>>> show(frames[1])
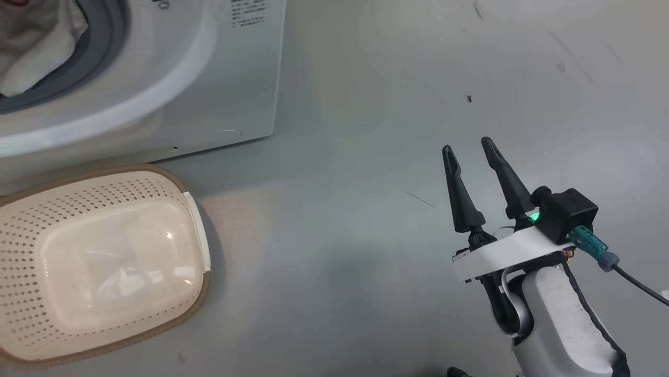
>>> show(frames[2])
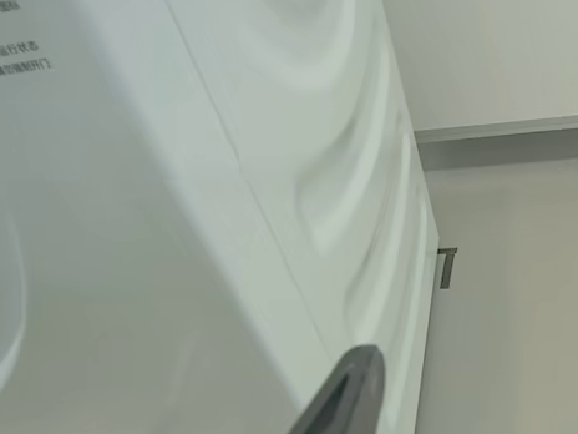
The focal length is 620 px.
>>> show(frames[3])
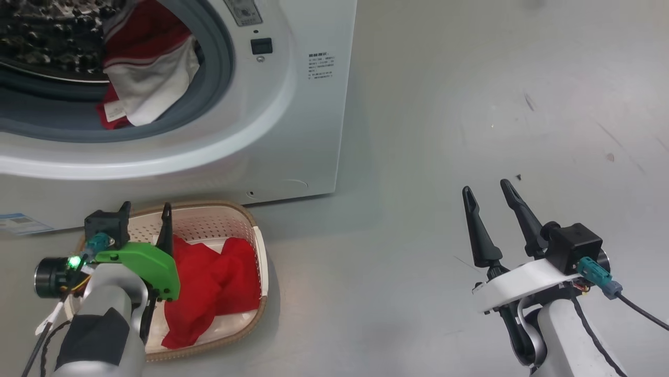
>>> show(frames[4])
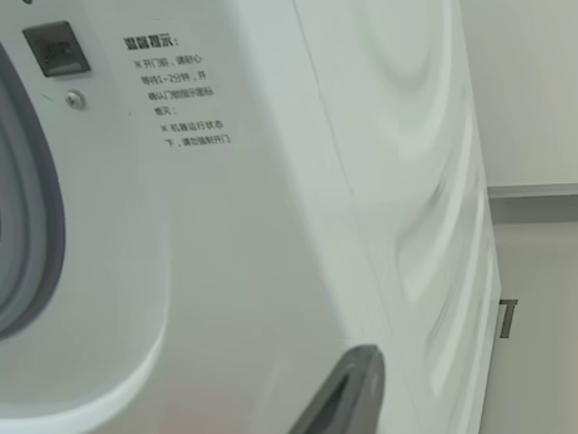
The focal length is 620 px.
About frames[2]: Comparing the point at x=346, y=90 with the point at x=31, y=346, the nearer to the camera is the point at x=31, y=346.
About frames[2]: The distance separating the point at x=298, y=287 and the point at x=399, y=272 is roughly 252 millimeters.
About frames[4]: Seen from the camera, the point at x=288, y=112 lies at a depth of 293 millimeters.
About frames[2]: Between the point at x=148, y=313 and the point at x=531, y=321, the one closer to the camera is the point at x=148, y=313.
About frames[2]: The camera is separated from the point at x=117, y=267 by 314 millimeters.
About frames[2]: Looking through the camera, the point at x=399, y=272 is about 601 millimeters away.
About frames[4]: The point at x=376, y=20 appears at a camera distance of 418 millimeters.
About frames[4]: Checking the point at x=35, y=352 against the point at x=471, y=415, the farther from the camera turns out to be the point at x=471, y=415.
